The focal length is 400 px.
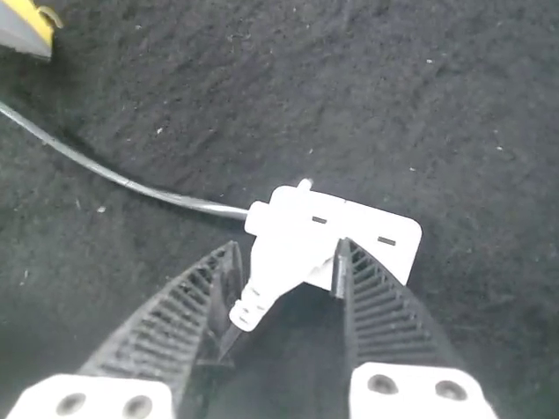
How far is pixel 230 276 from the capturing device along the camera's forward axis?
11.9 cm

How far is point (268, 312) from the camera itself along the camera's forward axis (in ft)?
0.479

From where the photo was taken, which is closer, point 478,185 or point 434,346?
point 434,346

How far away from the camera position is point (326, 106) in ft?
0.489

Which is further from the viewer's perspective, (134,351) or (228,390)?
(228,390)

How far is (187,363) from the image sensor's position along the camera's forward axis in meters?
0.084

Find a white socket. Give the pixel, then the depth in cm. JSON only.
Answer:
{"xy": [338, 229], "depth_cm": 12.8}

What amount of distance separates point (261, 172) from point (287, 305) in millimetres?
50

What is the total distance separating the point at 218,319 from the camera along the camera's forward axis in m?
0.108

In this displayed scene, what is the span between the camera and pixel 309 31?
152mm

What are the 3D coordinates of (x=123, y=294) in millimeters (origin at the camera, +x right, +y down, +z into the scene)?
(-60, 33, 155)

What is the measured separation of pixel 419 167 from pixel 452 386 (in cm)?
8.3

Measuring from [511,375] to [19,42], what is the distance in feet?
0.660

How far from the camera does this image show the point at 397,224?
0.409ft

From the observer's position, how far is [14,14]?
0.131 m

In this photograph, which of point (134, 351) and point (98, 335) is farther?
point (98, 335)

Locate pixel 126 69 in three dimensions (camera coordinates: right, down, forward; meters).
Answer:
(-0.062, -0.057, 0.162)

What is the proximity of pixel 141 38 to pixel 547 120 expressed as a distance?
155 millimetres
